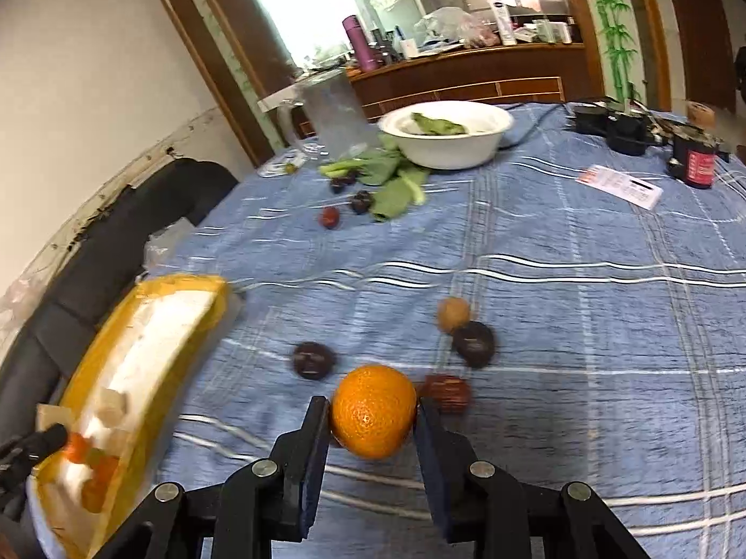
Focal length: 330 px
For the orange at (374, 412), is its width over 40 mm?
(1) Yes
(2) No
2
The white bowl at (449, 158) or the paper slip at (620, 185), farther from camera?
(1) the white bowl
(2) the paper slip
1
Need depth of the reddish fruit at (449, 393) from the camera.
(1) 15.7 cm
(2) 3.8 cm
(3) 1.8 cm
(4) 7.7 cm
1
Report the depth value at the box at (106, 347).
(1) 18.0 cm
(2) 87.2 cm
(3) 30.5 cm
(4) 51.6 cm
3
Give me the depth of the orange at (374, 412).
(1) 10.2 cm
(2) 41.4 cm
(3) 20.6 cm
1
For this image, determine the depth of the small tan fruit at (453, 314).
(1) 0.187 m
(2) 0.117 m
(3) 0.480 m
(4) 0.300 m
1
